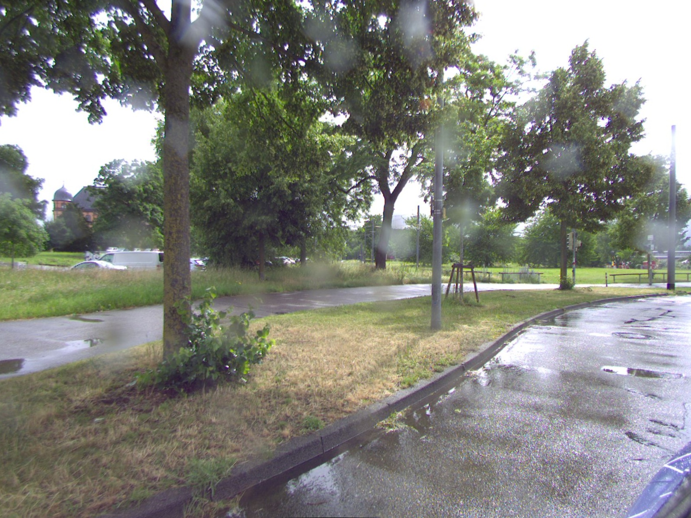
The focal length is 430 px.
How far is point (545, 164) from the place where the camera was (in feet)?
62.2

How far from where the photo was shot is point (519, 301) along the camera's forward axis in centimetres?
1486

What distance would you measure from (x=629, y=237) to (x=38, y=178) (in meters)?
77.2

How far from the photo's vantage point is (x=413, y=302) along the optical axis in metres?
13.2

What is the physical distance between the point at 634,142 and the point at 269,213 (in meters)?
18.0

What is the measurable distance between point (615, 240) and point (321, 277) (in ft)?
105

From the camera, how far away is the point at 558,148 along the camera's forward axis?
18842 mm

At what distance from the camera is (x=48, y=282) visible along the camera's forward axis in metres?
12.4

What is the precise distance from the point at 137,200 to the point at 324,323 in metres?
63.7

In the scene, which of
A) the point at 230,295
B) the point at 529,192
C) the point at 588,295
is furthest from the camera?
the point at 529,192

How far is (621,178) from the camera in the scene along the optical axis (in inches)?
763

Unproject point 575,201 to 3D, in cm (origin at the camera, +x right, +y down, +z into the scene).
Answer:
(984, -238, 1867)

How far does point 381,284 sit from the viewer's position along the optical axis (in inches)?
821

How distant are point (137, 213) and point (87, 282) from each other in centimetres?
5742

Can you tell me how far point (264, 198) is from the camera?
1698 centimetres

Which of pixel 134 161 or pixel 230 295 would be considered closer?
pixel 230 295

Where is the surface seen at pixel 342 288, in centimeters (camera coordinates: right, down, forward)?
(-15, 120, 1810)

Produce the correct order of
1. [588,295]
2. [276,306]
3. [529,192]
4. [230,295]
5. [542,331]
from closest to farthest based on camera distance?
[542,331]
[276,306]
[230,295]
[588,295]
[529,192]

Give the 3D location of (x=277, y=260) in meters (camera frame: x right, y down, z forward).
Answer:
(-4.67, 0.06, 29.18)

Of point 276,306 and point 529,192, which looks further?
point 529,192

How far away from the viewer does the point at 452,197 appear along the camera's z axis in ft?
41.0

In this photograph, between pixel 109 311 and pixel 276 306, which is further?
pixel 276 306

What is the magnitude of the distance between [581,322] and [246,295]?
31.9ft
